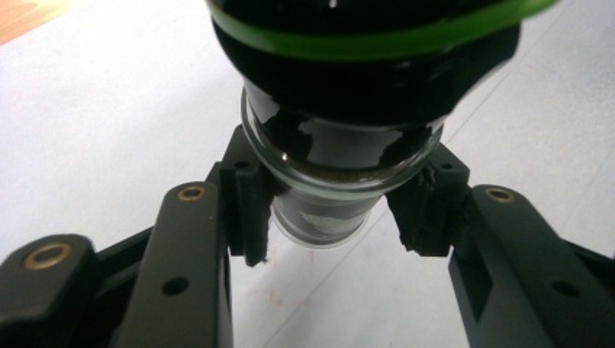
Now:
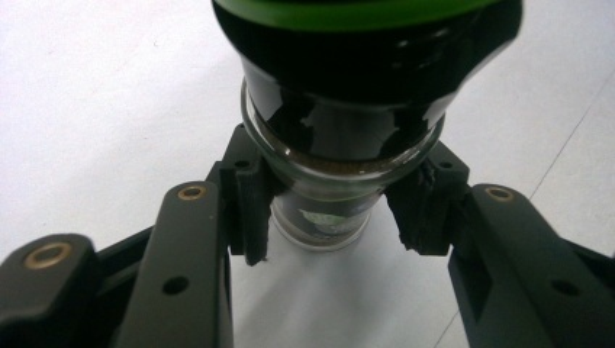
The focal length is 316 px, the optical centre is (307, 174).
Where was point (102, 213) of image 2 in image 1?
[218, 113]
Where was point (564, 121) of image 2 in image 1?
[494, 79]
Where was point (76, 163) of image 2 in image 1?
[199, 85]
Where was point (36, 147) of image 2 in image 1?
[174, 75]
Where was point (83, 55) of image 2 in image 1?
[194, 23]
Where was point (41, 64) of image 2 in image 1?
[169, 28]
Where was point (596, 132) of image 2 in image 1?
[511, 87]
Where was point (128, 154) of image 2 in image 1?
[230, 82]
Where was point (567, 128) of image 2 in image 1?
[495, 83]
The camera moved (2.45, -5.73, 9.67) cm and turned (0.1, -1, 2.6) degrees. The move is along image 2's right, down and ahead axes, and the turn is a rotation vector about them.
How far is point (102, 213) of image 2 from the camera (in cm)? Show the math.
Match in image 1: (218, 113)
Lens distortion: small
With the camera's turn undone = (218, 113) rotated by (-0.1, 1, -2.6) degrees = (221, 118)
Disparity in x = 221 - 102 = 119 px
Pixels from centre = 221 - 307 = -86 px
Depth = (focal length * move right - pixels from centre * move ahead) / disparity = (316 * 2.45 - (-86) * 9.67) / 119 = (774.2 - (-831.62)) / 119 = 1605.82 / 119 = 13.5 cm
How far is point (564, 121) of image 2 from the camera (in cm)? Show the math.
Match in image 1: (494, 79)
Lens distortion: small
With the camera's turn undone = (494, 79) rotated by (-0.1, 1, -2.6) degrees = (497, 70)
Disparity in x = 497 - 564 = -67 px
Pixels from centre = 497 - 307 = 190 px
Depth = (focal length * move right - pixels from centre * move ahead) / disparity = (316 * 2.45 - 190 * 9.67) / (-67) = (774.2 - 1837.3) / (-67) = -1063.1 / (-67) = 15.9 cm
